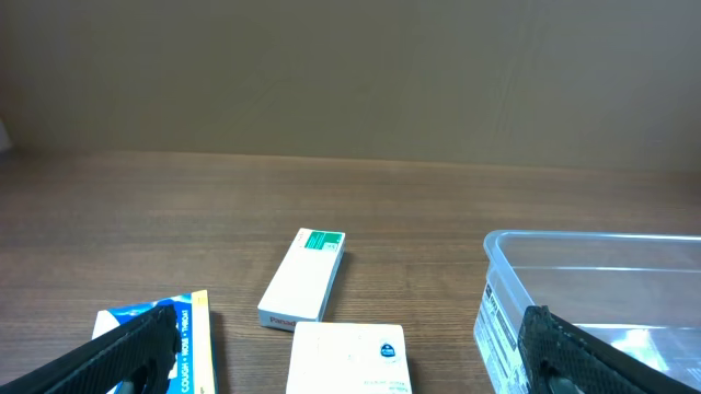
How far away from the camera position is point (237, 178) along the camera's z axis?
0.537 meters

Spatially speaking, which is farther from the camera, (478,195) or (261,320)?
(478,195)

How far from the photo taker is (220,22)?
51.1 centimetres

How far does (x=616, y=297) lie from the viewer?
1.009 ft

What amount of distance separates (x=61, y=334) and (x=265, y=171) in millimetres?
334

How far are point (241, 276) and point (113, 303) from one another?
4.39 inches

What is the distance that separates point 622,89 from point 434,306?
517 mm

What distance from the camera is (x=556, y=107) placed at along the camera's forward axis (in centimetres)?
58.5

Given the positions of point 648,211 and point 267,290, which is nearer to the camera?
point 267,290

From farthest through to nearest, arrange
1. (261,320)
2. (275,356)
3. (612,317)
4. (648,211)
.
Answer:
1. (648,211)
2. (612,317)
3. (261,320)
4. (275,356)

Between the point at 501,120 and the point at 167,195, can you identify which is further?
the point at 501,120

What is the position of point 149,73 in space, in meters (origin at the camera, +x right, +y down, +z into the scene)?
(-0.312, -0.192, 0.545)

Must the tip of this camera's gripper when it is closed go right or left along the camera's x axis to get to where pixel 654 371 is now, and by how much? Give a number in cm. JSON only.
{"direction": "right", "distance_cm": 5.4}

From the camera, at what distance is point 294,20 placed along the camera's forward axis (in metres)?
0.511

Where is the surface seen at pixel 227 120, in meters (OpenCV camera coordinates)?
(-0.204, -0.127, 0.585)

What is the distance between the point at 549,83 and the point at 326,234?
448mm

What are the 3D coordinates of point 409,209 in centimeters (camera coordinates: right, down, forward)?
(7.9, 1.6, 48.7)

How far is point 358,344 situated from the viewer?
9.79 inches

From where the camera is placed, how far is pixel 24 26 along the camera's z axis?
509mm

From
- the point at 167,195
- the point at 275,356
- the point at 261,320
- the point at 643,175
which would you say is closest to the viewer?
the point at 275,356

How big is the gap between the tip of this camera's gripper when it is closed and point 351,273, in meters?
0.277

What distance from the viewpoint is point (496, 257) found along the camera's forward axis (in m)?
0.242

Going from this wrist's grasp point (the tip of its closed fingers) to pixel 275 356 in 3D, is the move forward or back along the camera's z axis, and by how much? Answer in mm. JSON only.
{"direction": "forward", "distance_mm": 182}

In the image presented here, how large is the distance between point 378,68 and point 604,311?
42.3cm

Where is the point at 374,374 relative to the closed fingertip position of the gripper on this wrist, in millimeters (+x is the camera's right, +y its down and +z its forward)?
(16, 81, 134)

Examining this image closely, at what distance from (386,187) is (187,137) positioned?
34.5 cm

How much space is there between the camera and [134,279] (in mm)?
343
